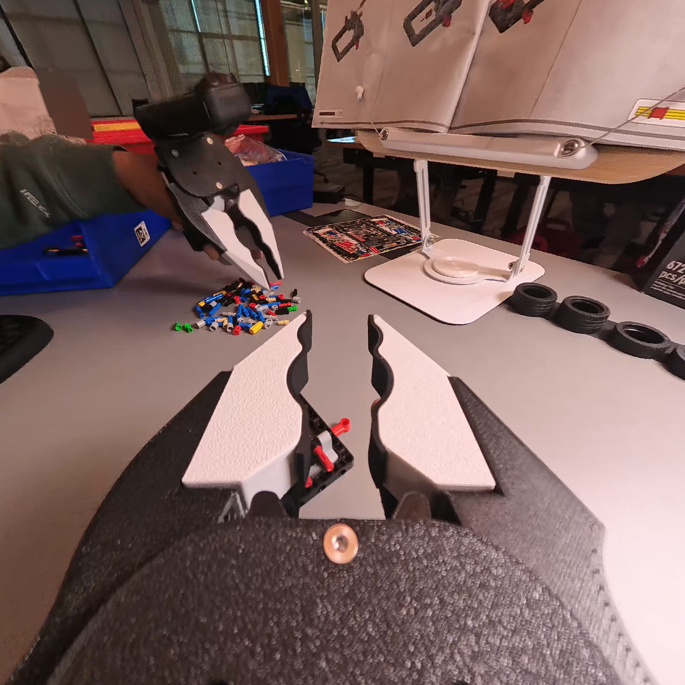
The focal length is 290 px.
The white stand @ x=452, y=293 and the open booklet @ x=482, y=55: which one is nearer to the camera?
The open booklet.
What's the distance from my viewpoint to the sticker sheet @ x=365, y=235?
Roughly 537 mm.
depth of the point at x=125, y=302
Roughly 371 mm.
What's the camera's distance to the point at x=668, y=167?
Roughly 209 mm.
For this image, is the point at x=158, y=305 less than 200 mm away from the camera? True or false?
False.
